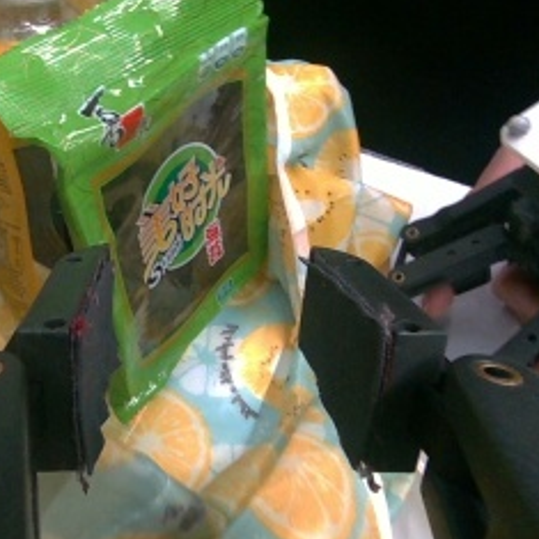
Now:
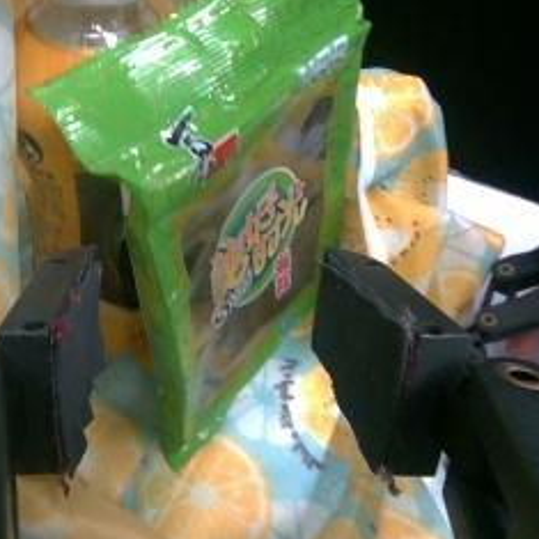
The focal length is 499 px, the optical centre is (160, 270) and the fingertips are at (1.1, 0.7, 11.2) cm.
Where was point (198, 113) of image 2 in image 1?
[109, 91]
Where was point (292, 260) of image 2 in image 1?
[222, 230]
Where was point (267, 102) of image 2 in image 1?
[171, 81]
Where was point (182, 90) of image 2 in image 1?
[96, 72]
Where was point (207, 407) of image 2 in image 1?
[149, 362]
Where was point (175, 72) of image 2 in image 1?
[90, 57]
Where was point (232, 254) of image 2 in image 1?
[159, 219]
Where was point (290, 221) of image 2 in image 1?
[215, 193]
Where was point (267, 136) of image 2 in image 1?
[178, 113]
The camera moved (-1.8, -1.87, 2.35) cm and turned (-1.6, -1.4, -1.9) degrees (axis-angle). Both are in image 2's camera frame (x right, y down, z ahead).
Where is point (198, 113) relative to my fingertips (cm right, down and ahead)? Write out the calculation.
Same point in image 1: (109, 91)
Lens distortion: small
Corrected for the turn = (109, 91) rotated by (1.6, 1.4, 1.9) degrees = (127, 74)
Shift in x = 127 − 198 = -71 px
Pixels from centre = 127 − 160 = -33 px
Depth = (focal length × move right − pixels from centre × move ahead) / shift = (499 × (-1.8) − (-33) × 2.35) / (-71) = (-898.2 − (-77.55)) / (-71) = -820.65 / (-71) = 11.6 cm
Right of the camera = (x − centre x) × depth / focal length = (198 − 160) × 11.6 / 499 = 0.9 cm
Down from the camera = (y − centre y) × depth / focal length = (113 − 270) × 11.6 / 499 = -3.6 cm
Offset = (right, down, depth) − fingertips = (0.9, -3.6, 11.6) − (1.1, 0.7, 11.2) = (-0.2, -4.3, 0.4) cm
Is that point where the fingertips would close? no
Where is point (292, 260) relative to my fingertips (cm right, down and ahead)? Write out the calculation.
Same point in image 1: (222, 230)
Lens distortion: small
Corrected for the turn = (222, 230) rotated by (1.6, 1.4, 1.9) degrees = (236, 218)
Shift in x = 236 − 292 = -56 px
Pixels from centre = 236 − 160 = 76 px
Depth = (focal length × move right − pixels from centre × move ahead) / shift = (499 × (-1.8) − 76 × 2.35) / (-56) = (-898.2 − 178.6) / (-56) = -1076.8 / (-56) = 19.2 cm
Right of the camera = (x − centre x) × depth / focal length = (292 − 160) × 19.2 / 499 = 5.1 cm
Down from the camera = (y − centre y) × depth / focal length = (260 − 270) × 19.2 / 499 = -0.4 cm
Offset = (right, down, depth) − fingertips = (5.1, -0.4, 19.2) − (1.1, 0.7, 11.2) = (4.0, -1.1, 8.0) cm
Is that point where the fingertips would close? no
